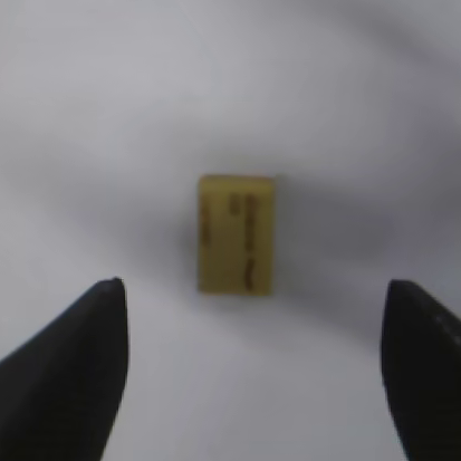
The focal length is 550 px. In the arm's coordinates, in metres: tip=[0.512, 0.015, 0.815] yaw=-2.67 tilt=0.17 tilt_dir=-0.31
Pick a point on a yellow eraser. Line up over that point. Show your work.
Yellow eraser: pixel (237, 232)
Going straight down, the gripper lands at: (263, 262)
Gap right in the image ≈ -0.007 m
Gap up in the image ≈ 0.008 m
Image right, in the arm's axes = (cos(yaw), sin(yaw)) = (cos(-2.67), sin(-2.67)) = (-0.891, -0.454)
Image up, in the arm's axes = (-sin(yaw), cos(yaw)) = (0.454, -0.891)
Move = gap right × image right + gap up × image up = -0.007 × (-0.891, -0.454) + 0.008 × (0.454, -0.891) = (0.010, -0.004) m
Target = tip + move = (0.512, 0.015) + (0.010, -0.004) = (0.522, 0.011) m
Length of the move = √(0.010² + (-0.004)²) = 0.011 m
Lined up before the move (within 0.02 m)? 0.011 < 0.02, so yes
